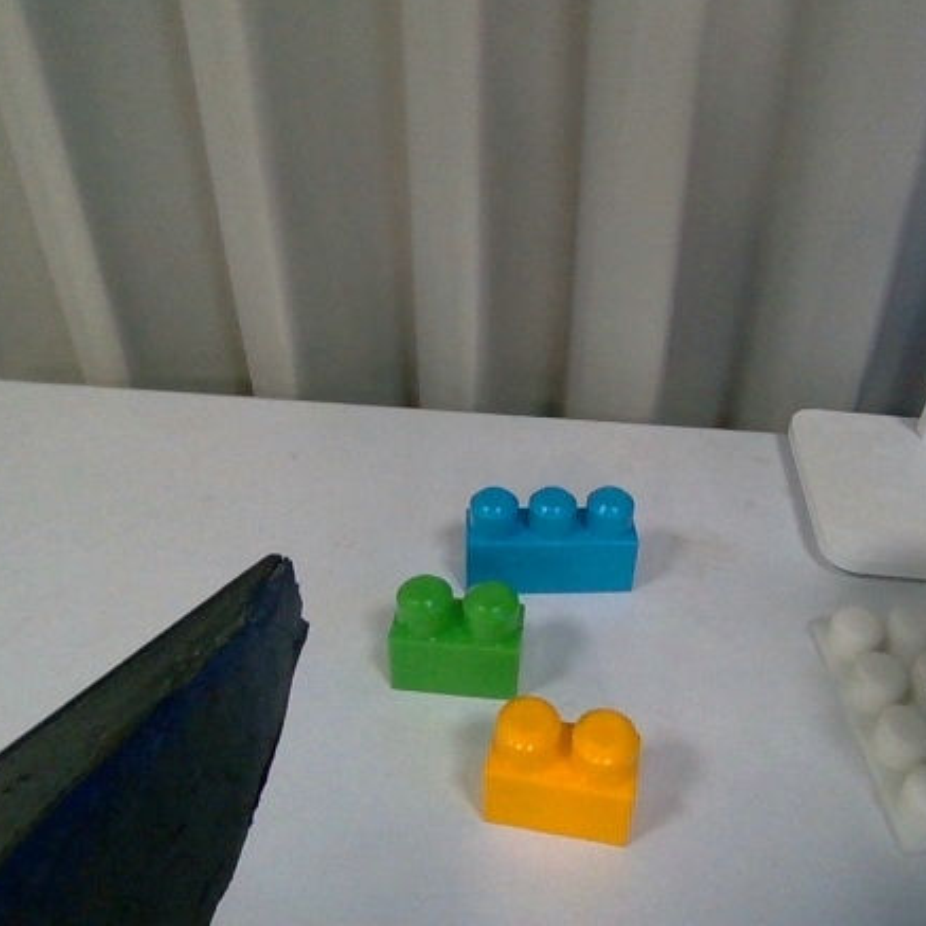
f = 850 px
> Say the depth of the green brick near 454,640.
It's 0.406 meters away.
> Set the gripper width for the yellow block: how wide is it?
0.063 meters wide.
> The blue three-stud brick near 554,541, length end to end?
I'd put the blue three-stud brick near 554,541 at 0.097 meters.
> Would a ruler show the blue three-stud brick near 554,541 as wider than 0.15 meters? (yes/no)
no
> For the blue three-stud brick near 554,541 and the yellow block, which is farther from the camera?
It's the blue three-stud brick.
